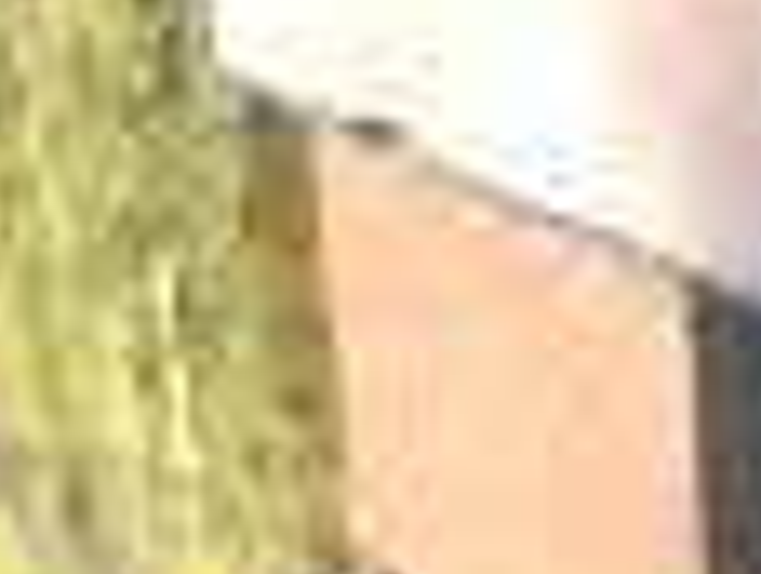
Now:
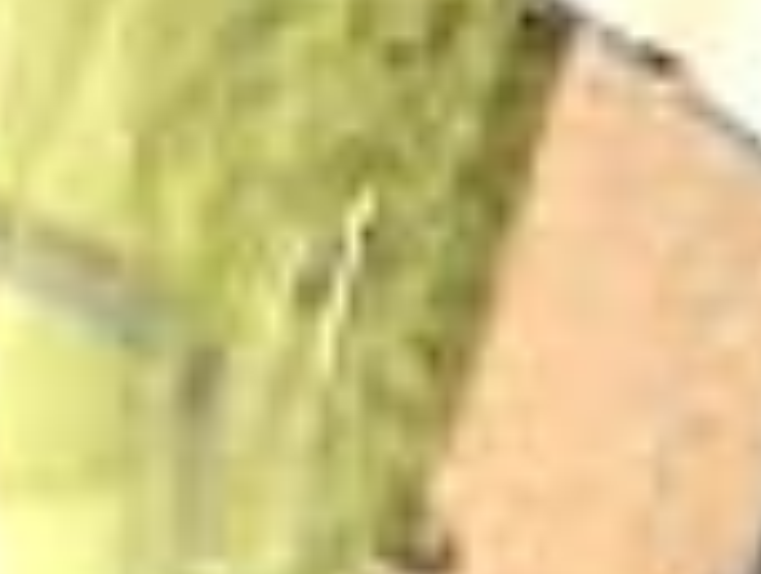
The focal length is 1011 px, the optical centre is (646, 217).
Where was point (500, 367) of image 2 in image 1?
[363, 395]
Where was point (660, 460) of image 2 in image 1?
[561, 445]
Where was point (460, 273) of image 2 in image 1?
[285, 312]
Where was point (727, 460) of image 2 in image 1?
[629, 432]
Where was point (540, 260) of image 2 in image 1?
[357, 276]
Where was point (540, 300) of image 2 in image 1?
[375, 317]
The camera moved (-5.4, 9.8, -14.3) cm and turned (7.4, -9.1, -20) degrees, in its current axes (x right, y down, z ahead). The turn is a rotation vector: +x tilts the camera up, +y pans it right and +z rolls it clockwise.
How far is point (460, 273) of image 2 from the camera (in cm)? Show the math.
In image 1: (285, 312)
Lens distortion: too large to triangulate
Estimated depth ≈ 189.3 cm
